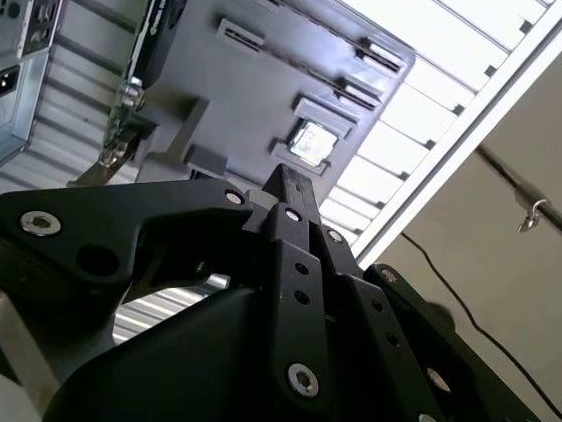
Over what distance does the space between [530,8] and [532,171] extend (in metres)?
1.142

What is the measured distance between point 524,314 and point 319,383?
1.937 metres

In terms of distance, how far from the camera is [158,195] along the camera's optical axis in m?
0.094

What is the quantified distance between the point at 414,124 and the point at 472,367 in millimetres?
311

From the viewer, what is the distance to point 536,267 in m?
1.519

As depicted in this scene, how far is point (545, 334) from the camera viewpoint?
1743 millimetres

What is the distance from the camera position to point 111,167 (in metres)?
0.297

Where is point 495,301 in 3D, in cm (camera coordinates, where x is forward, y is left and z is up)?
(162.2, -87.2, -36.7)

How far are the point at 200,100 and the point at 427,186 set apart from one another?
9.38 inches

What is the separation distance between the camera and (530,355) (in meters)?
1.822

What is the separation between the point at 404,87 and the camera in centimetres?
34.8

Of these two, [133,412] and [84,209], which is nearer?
[133,412]

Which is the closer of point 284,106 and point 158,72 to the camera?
point 158,72

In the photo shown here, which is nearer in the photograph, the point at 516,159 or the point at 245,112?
the point at 245,112

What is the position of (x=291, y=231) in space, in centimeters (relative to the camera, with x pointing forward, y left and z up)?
(11.0, -0.3, -0.6)

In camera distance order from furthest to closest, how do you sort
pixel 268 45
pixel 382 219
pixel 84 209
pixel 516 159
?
pixel 516 159, pixel 382 219, pixel 268 45, pixel 84 209

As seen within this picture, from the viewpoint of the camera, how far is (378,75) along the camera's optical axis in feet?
1.096

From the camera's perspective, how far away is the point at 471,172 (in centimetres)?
128.4

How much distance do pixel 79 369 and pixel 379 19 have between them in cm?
33.3

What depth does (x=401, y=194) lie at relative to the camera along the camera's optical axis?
1.347ft

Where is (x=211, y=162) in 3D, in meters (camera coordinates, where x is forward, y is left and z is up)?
(0.357, 0.063, 0.044)

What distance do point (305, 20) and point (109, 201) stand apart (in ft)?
0.912

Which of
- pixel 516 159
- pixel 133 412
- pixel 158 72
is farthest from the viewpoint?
pixel 516 159
